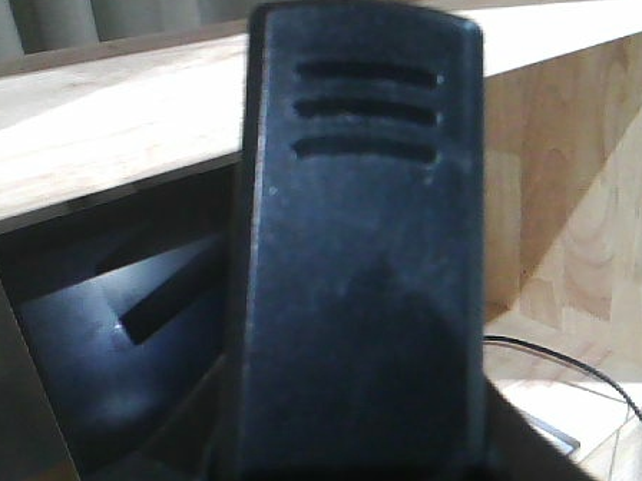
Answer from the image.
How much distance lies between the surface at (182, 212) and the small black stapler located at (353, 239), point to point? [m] about 0.543 m
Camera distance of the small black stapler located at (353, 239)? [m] about 0.088 m
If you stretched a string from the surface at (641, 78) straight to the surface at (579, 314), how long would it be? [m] about 0.248 m
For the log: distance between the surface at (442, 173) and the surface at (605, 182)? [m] about 0.592 m
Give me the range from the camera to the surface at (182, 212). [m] about 0.616 m
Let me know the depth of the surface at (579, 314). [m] about 0.705 m
